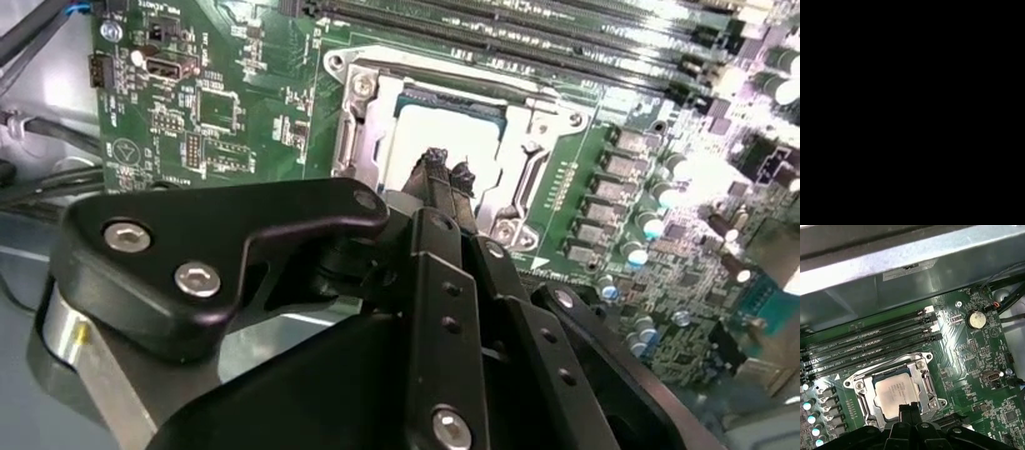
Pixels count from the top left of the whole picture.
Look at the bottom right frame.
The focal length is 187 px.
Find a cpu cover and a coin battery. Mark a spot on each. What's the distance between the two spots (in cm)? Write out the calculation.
Cpu cover: pixel (927, 378), depth ≈ 20.4 cm
Coin battery: pixel (976, 320), depth ≈ 21.1 cm
Offset in the image plane ≈ 8.7 cm
Depth offset = 21.1 - 20.4 = 0.7 cm
Total distance = √(offset in the image plane² + depth offset²) = √(8.7² + 0.7²) = 8.7 cm
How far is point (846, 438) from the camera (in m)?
0.096
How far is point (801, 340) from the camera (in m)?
0.196
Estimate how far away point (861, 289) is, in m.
0.109
